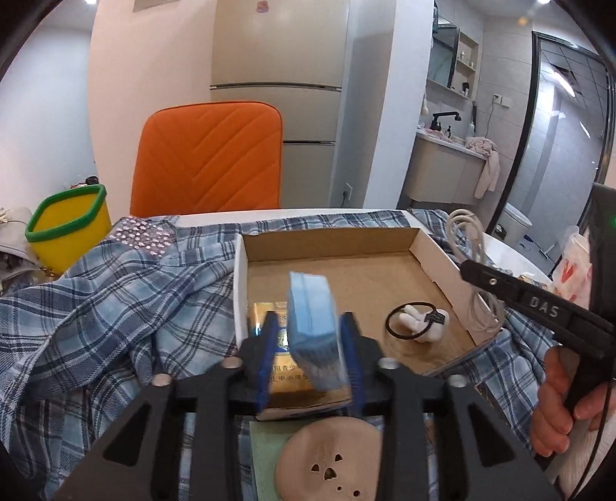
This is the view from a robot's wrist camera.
Which is nearer in depth, the spot at pixel (484, 306) or the spot at pixel (453, 116)?

the spot at pixel (484, 306)

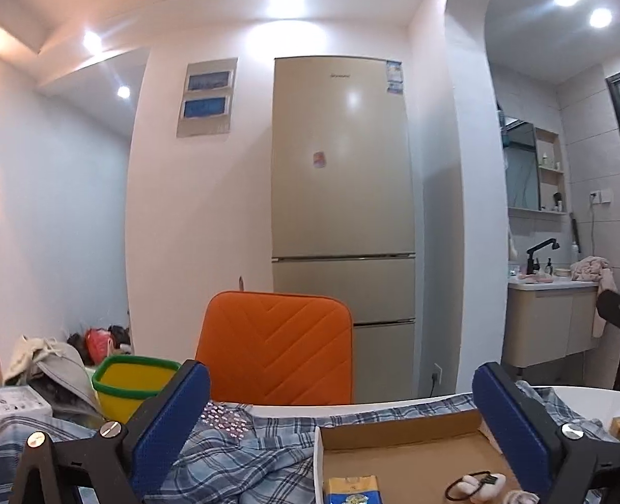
Which is nearer in depth, the spot at pixel (355, 14) or the spot at pixel (537, 285)?

the spot at pixel (537, 285)

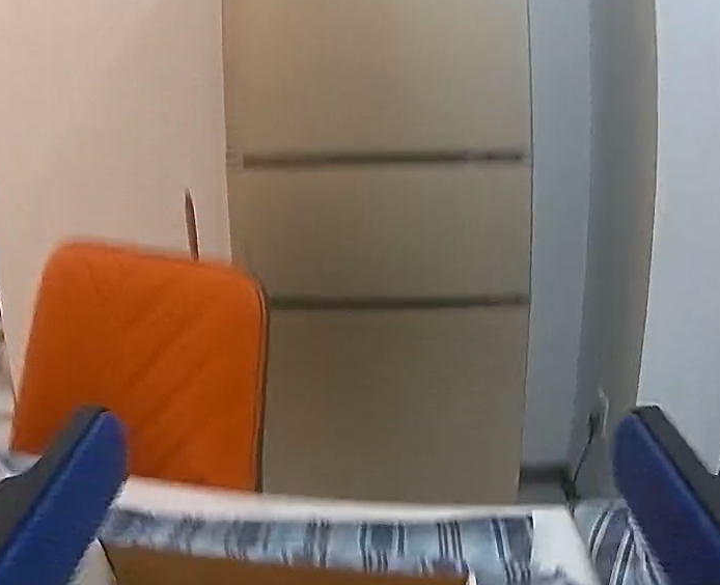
Which is nearer in depth, the spot at pixel (673, 380) or the spot at pixel (79, 108)?

the spot at pixel (673, 380)

